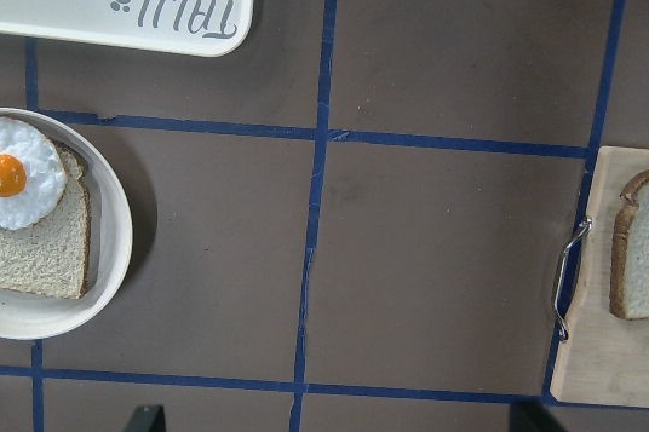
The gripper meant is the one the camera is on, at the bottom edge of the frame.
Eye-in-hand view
(1) tool tip to the bread at 643,281, distance please
(Unit: cm)
Solution: 43.9 cm
